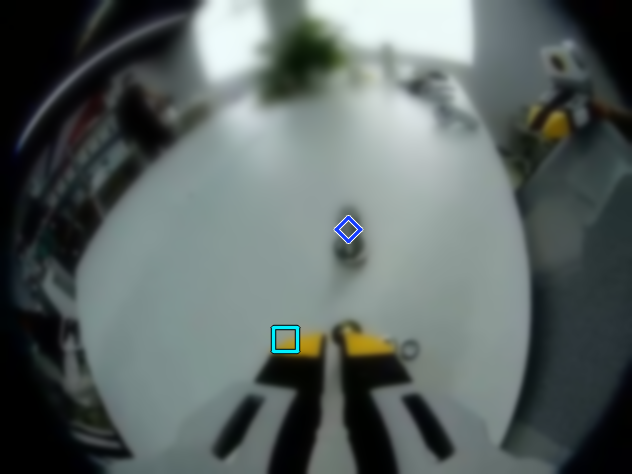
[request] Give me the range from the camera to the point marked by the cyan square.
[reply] Approx. 184 millimetres
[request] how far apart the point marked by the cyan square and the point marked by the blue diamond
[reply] Approx. 120 millimetres
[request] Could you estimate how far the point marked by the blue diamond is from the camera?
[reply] Approx. 183 millimetres
